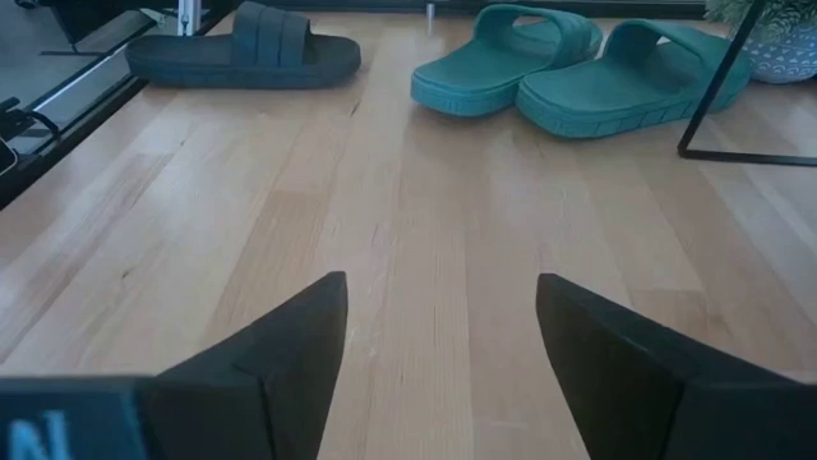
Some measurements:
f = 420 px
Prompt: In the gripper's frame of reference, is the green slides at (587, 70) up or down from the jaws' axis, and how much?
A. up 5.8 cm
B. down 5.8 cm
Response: A.

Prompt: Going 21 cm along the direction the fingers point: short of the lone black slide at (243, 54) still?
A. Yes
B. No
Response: A.

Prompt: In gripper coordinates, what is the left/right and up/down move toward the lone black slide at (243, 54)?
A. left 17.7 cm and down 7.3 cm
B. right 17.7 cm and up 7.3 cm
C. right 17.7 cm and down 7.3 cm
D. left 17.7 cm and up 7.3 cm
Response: D.

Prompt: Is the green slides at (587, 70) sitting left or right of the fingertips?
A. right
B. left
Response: A.

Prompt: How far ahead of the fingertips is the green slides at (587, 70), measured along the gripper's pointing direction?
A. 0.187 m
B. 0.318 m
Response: B.

